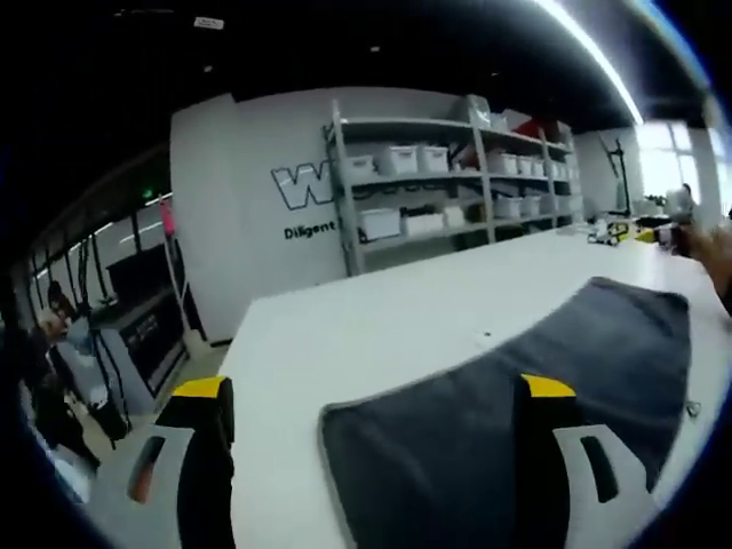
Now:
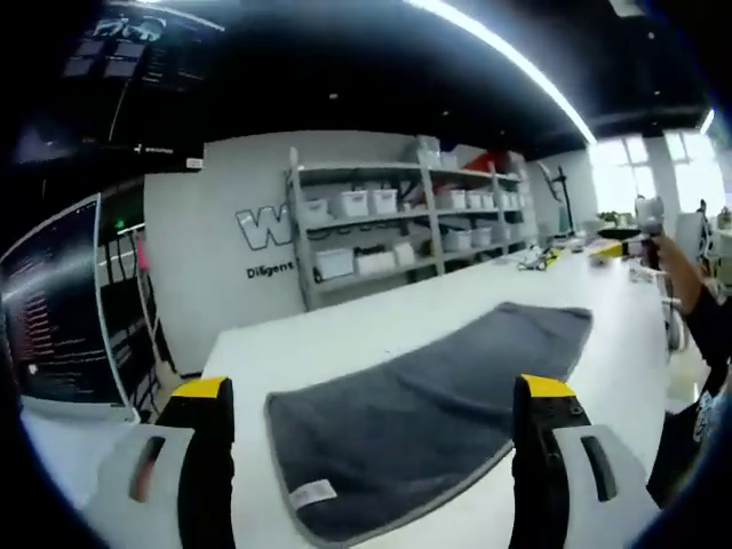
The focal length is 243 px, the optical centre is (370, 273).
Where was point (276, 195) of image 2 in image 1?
[315, 151]
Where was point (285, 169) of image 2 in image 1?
[325, 124]
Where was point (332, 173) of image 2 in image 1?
[378, 127]
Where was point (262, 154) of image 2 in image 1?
[299, 111]
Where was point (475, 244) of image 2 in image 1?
[524, 212]
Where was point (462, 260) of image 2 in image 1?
[512, 228]
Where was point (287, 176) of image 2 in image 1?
[328, 131]
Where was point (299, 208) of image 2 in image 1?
[342, 164]
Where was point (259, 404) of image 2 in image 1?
[303, 420]
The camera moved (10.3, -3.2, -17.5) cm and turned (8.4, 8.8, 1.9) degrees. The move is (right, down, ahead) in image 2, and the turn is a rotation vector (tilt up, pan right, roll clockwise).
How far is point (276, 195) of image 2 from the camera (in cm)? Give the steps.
In image 1: (315, 151)
Lens distortion: too large to triangulate
Depth by eye ≈ 251.4 cm
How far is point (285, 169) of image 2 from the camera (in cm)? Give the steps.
In image 1: (325, 124)
Lens distortion: too large to triangulate
Depth by eye ≈ 254.6 cm
